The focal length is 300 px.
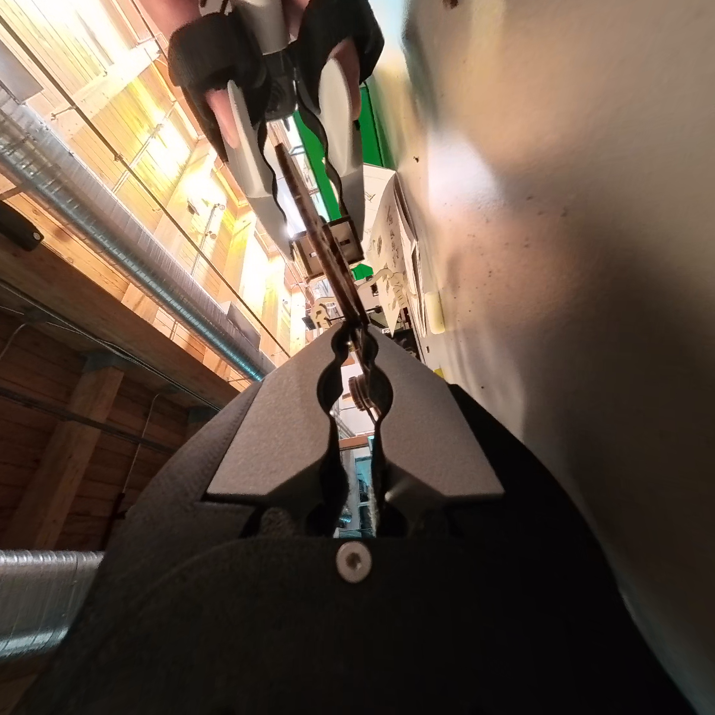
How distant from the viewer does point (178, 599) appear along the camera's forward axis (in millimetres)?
46

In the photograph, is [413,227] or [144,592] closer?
[144,592]

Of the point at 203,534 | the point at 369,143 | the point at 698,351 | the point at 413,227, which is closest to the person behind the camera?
the point at 698,351

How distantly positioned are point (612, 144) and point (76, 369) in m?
3.473

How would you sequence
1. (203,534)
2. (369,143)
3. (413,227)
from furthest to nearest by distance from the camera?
(369,143) → (413,227) → (203,534)

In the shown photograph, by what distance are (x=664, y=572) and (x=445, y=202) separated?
12.1 cm

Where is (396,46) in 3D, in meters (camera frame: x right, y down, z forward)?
(0.020, -0.156, 0.151)

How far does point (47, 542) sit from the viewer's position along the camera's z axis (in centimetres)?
188.6

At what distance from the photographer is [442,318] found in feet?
0.676

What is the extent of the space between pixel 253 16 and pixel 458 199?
0.140 metres

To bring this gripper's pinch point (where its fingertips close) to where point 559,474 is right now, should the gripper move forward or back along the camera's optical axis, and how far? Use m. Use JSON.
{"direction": "back", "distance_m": 0.080}

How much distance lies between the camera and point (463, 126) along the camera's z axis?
82mm

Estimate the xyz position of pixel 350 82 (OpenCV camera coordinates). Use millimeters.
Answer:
(-3, -134, 146)

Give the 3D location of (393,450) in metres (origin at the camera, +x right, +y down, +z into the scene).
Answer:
(0.009, 0.023, 0.074)

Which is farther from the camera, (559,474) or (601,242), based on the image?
(559,474)

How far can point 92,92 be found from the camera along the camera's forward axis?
2934 millimetres

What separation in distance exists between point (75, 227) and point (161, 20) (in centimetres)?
283.8

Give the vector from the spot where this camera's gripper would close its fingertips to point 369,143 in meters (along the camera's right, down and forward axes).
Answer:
(0.017, -0.292, 0.278)

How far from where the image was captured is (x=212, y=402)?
3510 mm

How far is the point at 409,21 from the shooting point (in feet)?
0.375

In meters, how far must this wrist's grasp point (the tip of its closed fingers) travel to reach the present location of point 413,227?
0.144

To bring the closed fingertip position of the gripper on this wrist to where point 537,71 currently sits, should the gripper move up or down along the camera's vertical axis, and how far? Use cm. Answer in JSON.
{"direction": "up", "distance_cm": 2.8}

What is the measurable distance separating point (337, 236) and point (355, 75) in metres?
0.073

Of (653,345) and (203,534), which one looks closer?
(653,345)

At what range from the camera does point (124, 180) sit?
11.370 ft

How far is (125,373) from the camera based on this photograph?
9.494ft
